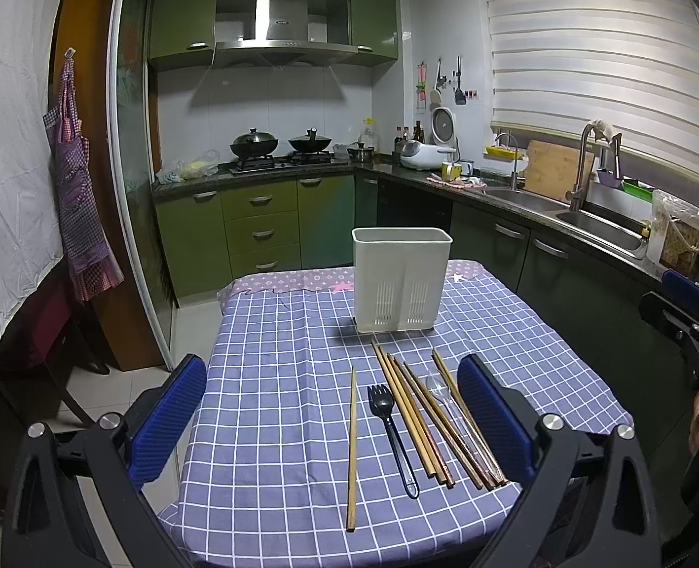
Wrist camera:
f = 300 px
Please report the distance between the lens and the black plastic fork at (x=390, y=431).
Approximately 12.7 inches
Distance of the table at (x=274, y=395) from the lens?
Approximately 14.6 inches
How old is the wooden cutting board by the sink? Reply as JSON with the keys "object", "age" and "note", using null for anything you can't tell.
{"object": "wooden cutting board", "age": null, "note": "I can't tell its age from a photo."}
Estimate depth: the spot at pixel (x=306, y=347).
Approximately 17.9 inches
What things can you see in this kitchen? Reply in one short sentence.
I can see a table with a checked cloth, chopsticks, a black fork and a white container, plus green cabinets, a stove with pans, a sink, a cutting board and a hanging apron.
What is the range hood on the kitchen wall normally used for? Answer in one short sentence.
It is normally used to draw away smoke, steam and smells while cooking.
